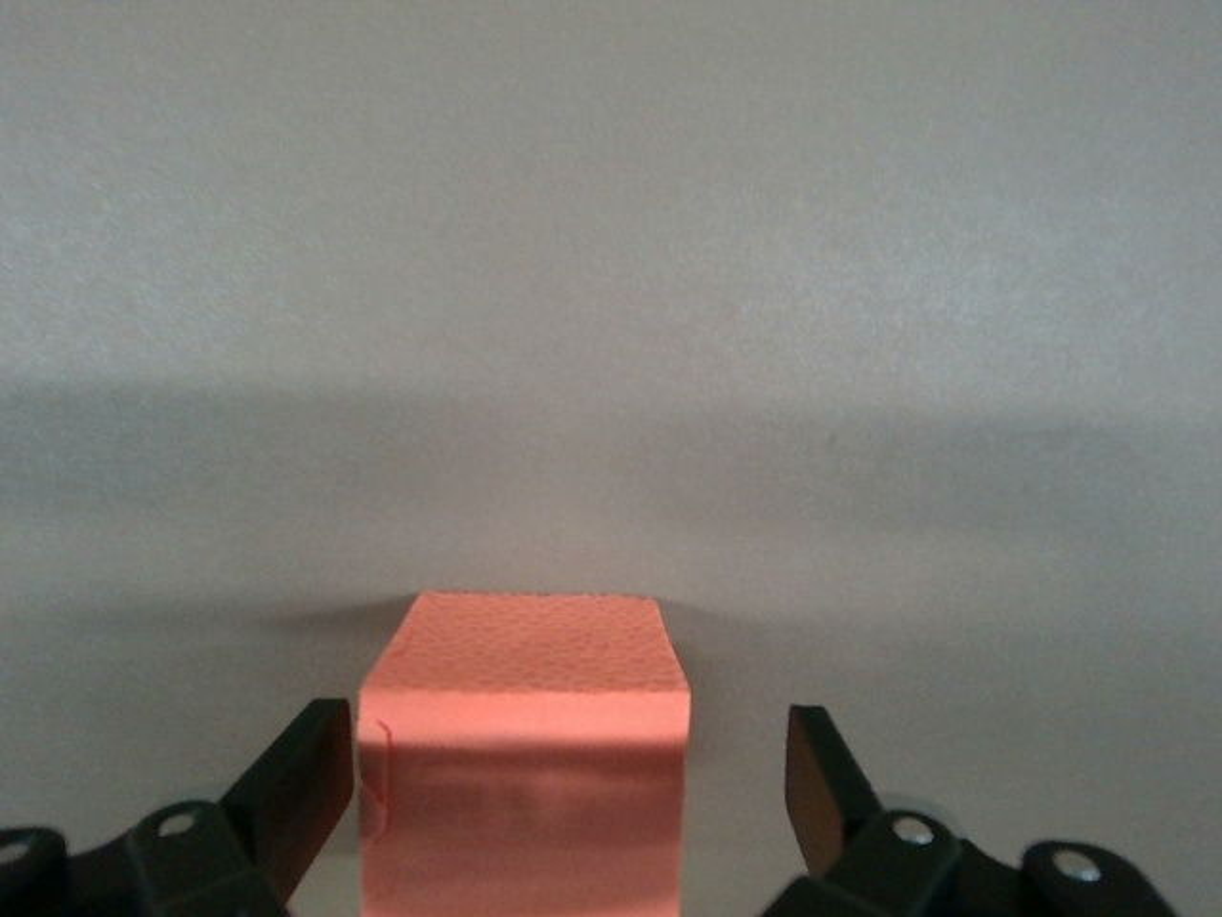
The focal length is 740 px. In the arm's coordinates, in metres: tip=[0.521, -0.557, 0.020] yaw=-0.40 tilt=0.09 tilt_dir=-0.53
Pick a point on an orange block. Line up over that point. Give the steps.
Orange block: at (526, 747)
Where the gripper would land: (570, 746)
Offset right in the picture ≈ -0.008 m
Offset up in the picture ≈ 0.016 m
Picture right, in the arm's axes = (cos(yaw), sin(yaw)) = (cos(-0.40), sin(-0.40)) = (0.921, -0.389)
Picture up, in the arm's axes = (-sin(yaw), cos(yaw)) = (0.389, 0.921)
Move = offset right * picture right + offset up * picture up = -0.008 * (0.921, -0.389) + 0.016 * (0.389, 0.921) = (-0.001, 0.018) m
Goal = tip + move = (0.521, -0.557) + (-0.001, 0.018) = (0.520, -0.539) m
Length of the move = sqrt((-0.001)^2 + 0.018^2) = 0.018 m
Lined up to begin with (within 0.02 m)? 0.018 < 0.02, so yes
